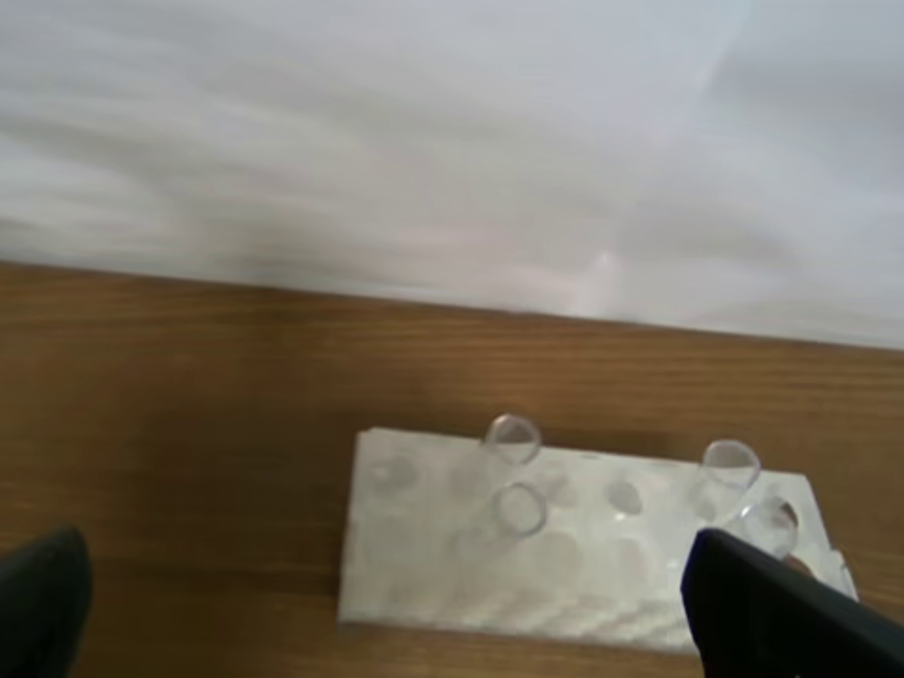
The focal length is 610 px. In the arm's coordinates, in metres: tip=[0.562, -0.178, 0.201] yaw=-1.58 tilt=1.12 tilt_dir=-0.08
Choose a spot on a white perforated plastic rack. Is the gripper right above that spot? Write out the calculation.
White perforated plastic rack: pixel (584, 577)
Going straight down, the gripper lands: below the image
Error right in the image ~ 0.081 m
Error up in the image ~ 0.036 m
Image right, in the arm's axes = (cos(yaw), sin(yaw)) = (cos(-1.58), sin(-1.58)) = (-0.009, -1.000)
Image up, in the arm's axes = (-sin(yaw), cos(yaw)) = (1.000, -0.009)
Move = error right * image right + error up * image up = 0.081 * (-0.009, -1.000) + 0.036 * (1.000, -0.009) = (0.035, -0.081) m
Target = tip + move = (0.562, -0.178) + (0.035, -0.081) = (0.597, -0.259) m
Length of the move = sqrt(0.035**2 + (-0.081)**2) = 0.088 m
Lined up (within 0.02 m)? 0.088 >= 0.02, so no
